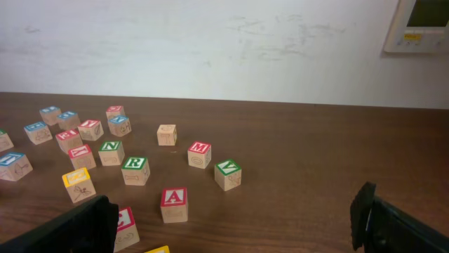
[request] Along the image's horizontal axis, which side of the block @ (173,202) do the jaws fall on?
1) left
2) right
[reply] 2) right
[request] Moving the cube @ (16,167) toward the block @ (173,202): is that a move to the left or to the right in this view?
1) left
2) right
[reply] 2) right
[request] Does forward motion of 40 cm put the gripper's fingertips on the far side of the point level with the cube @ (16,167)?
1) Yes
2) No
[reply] 1) Yes
